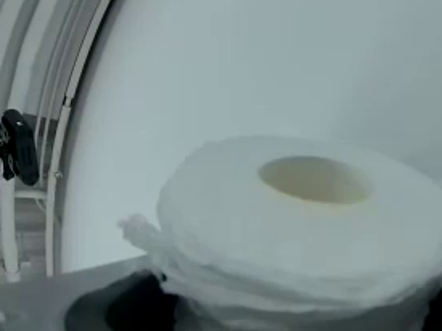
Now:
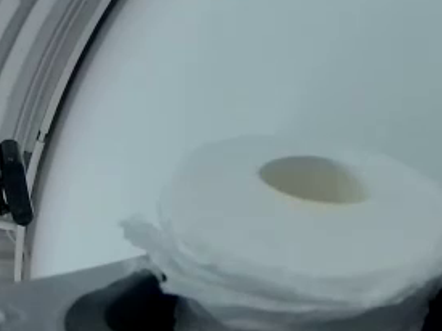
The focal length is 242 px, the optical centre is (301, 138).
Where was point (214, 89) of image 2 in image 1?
[260, 16]
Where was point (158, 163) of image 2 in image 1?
[204, 91]
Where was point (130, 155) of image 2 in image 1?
[172, 92]
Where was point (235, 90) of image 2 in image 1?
[282, 14]
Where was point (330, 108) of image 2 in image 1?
[378, 16]
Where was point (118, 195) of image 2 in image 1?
[160, 132]
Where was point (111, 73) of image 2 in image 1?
[139, 28]
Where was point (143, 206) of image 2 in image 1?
[191, 134]
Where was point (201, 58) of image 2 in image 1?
out of view
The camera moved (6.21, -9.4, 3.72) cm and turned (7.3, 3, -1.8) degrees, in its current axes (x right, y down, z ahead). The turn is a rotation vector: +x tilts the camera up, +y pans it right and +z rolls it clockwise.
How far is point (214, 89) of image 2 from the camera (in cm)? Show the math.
Same point in image 1: (260, 16)
Lens distortion: too large to triangulate
Depth by eye ≈ 43.5 cm
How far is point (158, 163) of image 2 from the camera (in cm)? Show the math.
Same point in image 1: (204, 91)
Lens distortion: too large to triangulate
Depth by eye ≈ 45.3 cm
